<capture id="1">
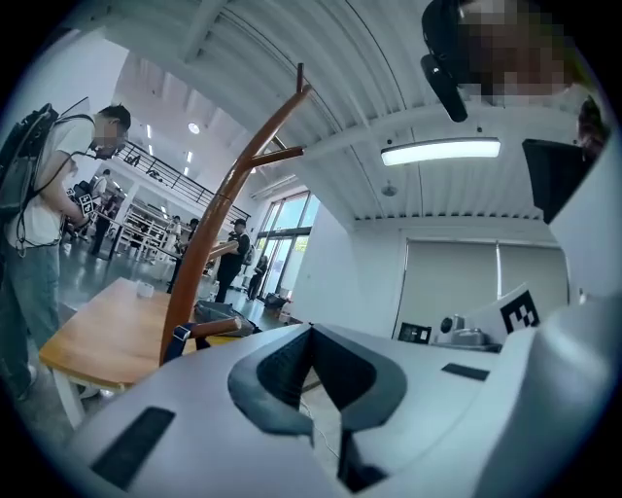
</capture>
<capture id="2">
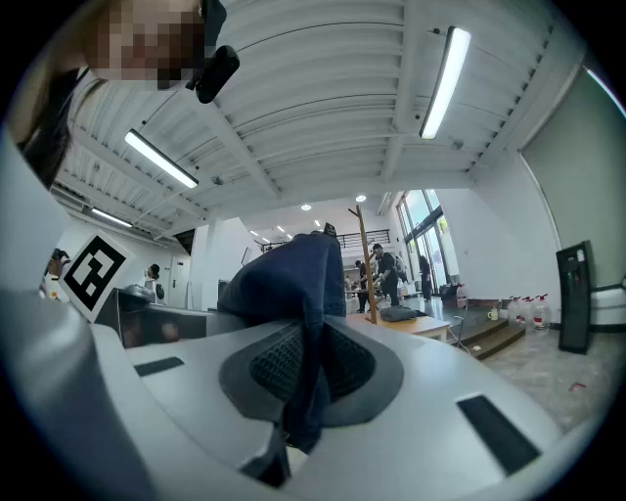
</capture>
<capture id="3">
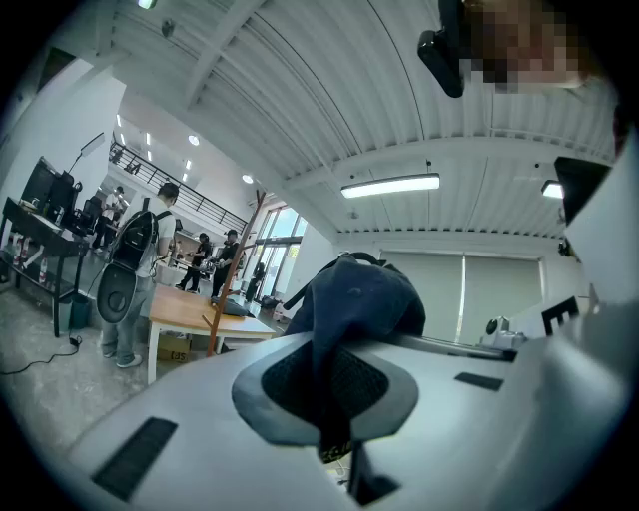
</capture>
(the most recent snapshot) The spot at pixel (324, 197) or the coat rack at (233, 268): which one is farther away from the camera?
spot at pixel (324, 197)
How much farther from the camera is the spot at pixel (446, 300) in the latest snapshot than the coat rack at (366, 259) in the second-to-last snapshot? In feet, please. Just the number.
4.5
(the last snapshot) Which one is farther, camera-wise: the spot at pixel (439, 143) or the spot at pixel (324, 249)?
spot at pixel (324, 249)
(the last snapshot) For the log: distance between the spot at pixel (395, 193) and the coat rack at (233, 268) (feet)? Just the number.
7.6
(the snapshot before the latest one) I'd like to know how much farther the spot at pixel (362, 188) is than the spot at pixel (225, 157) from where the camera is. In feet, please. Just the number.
1.9
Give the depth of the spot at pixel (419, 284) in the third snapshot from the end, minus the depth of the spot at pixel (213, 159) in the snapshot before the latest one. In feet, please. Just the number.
1.7
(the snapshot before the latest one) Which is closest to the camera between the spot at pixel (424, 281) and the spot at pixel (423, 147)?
spot at pixel (423, 147)
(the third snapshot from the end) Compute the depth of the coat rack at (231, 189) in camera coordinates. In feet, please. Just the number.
0.6
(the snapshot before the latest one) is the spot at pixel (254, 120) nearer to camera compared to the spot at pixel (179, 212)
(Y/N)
Y
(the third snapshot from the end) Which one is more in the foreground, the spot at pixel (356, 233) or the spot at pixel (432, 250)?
spot at pixel (432, 250)
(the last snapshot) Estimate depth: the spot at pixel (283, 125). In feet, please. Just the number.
4.7
